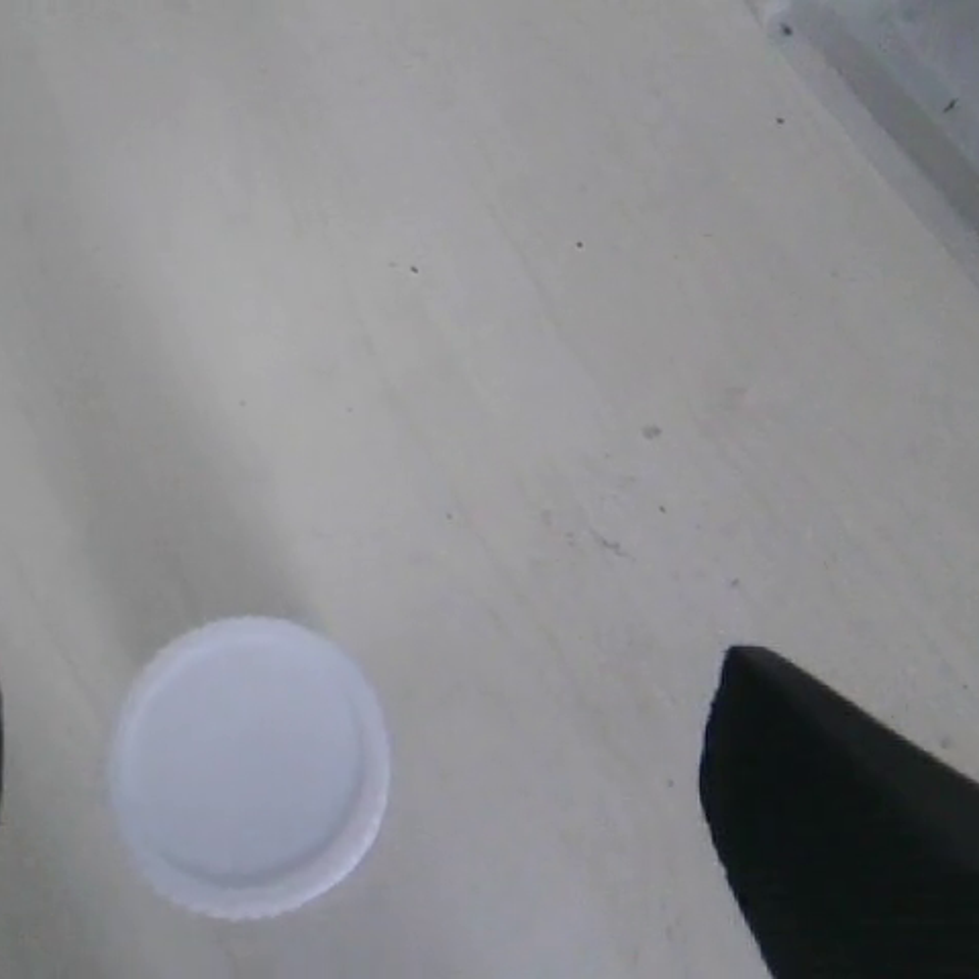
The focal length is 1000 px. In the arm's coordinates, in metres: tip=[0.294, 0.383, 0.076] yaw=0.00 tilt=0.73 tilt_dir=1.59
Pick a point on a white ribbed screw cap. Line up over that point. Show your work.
White ribbed screw cap: at (251, 763)
Going straight down, the gripper lands at: (361, 721)
Error right in the picture ≈ -0.014 m
Error up in the picture ≈ -0.005 m
Picture right, in the arm's axes = (cos(yaw), sin(yaw)) = (cos(0.00), sin(0.00)) = (1.000, 0.000)
Picture up, in the arm's axes = (-sin(yaw), cos(yaw)) = (0.000, 1.000)
Move = error right * picture right + error up * picture up = -0.014 * (1.000, 0.000) + (-0.005) * (0.000, 1.000) = (-0.014, -0.005) m
Target = tip + move = (0.294, 0.383) + (-0.014, -0.005) = (0.280, 0.378) m
Length of the move = sqrt((-0.014)^2 + (-0.005)^2) = 0.015 m
Lined up already (within 0.02 m)? 0.015 < 0.02, so yes
